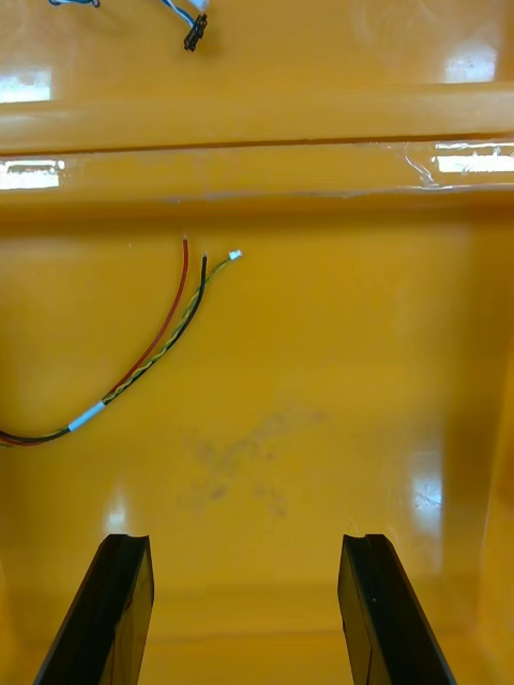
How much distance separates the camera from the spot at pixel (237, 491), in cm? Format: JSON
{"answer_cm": 24.8}

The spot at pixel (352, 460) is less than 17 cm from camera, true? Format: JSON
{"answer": false}

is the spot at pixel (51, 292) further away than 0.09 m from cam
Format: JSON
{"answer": true}

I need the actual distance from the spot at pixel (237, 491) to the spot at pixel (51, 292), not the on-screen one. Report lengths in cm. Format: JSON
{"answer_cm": 15.1}

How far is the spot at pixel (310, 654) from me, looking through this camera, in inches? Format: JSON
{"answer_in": 10.7}

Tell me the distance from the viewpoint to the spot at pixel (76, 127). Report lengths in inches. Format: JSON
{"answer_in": 5.4}

